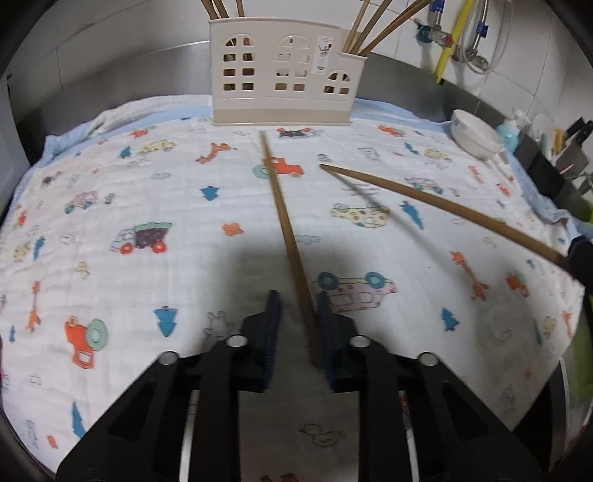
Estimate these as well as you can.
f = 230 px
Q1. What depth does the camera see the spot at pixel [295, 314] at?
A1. 0.126 metres

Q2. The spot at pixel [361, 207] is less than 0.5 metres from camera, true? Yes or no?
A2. yes

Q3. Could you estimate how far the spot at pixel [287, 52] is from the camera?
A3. 0.192 metres

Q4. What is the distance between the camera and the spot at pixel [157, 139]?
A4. 0.228 metres

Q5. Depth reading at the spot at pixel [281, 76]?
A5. 0.218 metres

